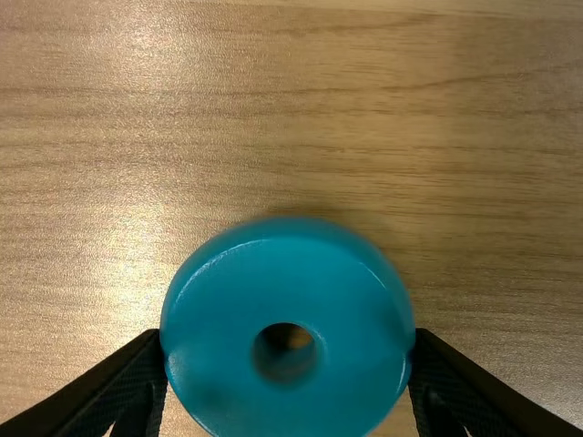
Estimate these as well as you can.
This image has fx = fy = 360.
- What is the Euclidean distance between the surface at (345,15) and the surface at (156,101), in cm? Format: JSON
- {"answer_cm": 5.4}
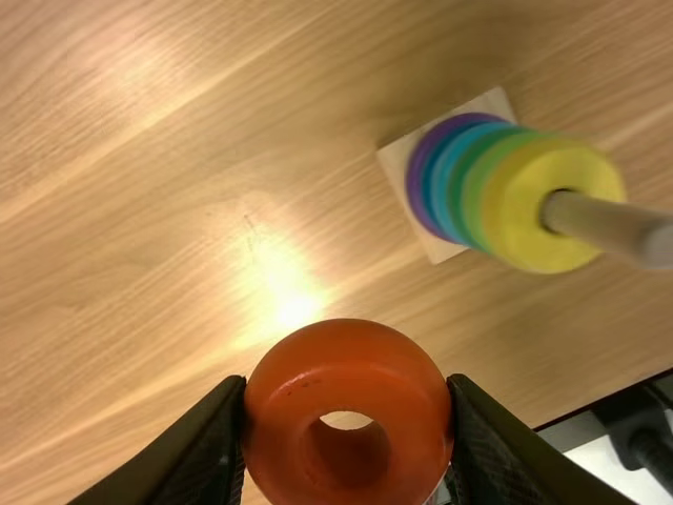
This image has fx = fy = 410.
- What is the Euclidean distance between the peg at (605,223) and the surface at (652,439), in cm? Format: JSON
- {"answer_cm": 31.8}
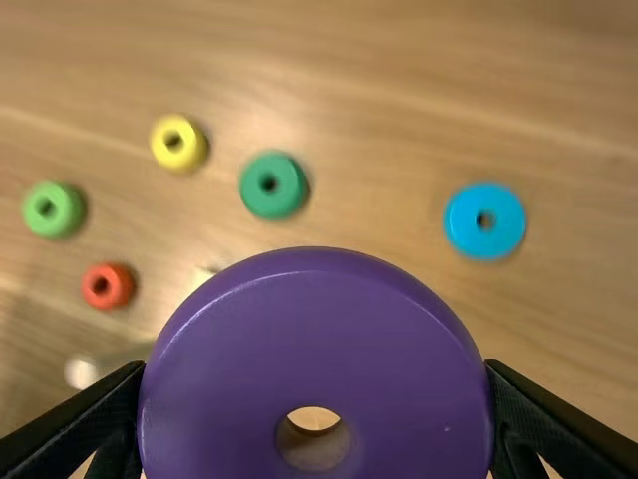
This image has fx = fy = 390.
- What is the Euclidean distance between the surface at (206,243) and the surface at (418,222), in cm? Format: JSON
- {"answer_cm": 18.9}
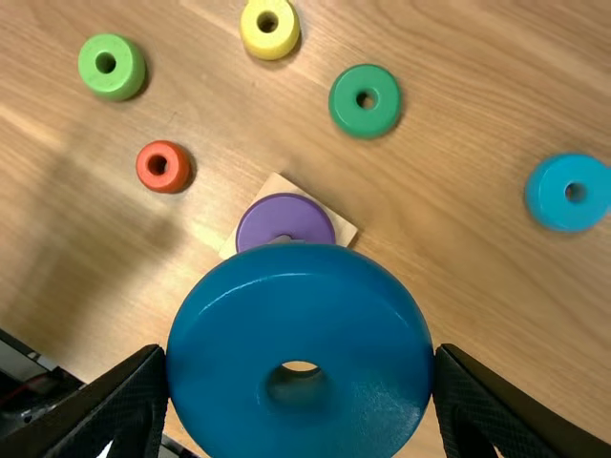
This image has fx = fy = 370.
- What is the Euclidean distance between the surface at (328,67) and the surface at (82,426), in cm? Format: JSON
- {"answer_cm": 31.0}
